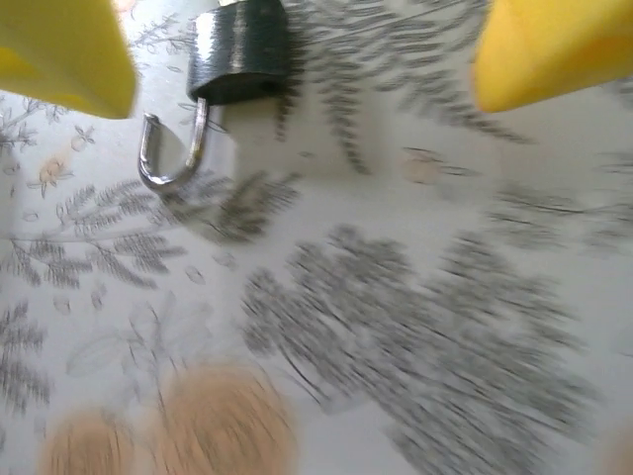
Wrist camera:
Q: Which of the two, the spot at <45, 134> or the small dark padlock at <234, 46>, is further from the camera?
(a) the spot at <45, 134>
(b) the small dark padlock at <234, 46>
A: a
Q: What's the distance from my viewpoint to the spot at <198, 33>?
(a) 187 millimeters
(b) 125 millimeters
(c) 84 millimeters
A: b
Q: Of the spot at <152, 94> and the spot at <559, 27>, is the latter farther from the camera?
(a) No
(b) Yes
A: a
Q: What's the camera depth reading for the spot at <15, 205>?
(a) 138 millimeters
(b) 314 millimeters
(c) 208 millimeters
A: a
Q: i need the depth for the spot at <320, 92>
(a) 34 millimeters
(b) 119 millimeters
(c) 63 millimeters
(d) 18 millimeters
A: b
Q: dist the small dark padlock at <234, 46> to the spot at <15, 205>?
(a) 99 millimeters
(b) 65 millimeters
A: a
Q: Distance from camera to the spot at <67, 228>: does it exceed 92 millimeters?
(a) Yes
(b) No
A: a
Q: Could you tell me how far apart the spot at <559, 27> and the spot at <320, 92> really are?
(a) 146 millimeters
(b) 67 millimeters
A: b
